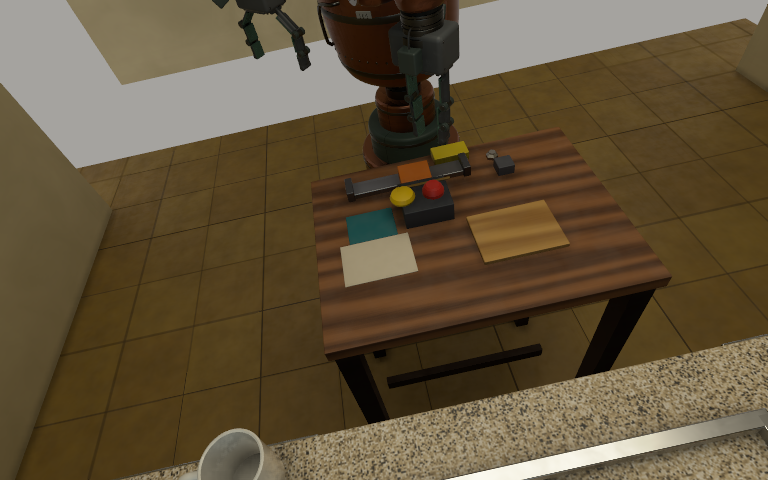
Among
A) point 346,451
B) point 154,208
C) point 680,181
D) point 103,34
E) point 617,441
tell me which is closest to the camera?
point 617,441

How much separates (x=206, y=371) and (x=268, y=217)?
0.819 metres

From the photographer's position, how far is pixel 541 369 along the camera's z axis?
4.970ft

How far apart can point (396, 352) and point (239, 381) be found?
60.4 cm

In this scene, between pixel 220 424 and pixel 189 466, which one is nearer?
pixel 189 466

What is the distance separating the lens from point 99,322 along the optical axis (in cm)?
193.9

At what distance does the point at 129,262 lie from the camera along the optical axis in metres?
2.157

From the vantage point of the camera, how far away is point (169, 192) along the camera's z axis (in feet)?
8.121

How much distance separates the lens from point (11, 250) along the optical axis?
1730mm

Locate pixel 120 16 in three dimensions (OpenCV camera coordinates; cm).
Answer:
(-187.5, -159.1, 311.3)

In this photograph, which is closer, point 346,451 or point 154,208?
point 346,451

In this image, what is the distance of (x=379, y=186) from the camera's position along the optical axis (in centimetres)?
96.5

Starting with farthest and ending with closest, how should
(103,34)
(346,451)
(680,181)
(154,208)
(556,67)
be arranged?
1. (103,34)
2. (556,67)
3. (154,208)
4. (680,181)
5. (346,451)

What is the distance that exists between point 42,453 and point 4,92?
148.4cm

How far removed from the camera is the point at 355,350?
743mm

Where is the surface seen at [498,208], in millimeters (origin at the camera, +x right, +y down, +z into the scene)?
(233, -64, 890)

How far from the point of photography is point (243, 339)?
5.813 feet

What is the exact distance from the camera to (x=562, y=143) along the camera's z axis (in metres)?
0.989

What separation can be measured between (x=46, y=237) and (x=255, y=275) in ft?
3.019

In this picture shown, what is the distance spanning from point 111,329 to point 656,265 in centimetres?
204.6

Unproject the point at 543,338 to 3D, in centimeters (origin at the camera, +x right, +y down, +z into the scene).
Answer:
(57.9, 35.7, 158.7)

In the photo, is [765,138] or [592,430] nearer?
[592,430]

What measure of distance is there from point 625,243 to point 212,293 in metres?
1.687
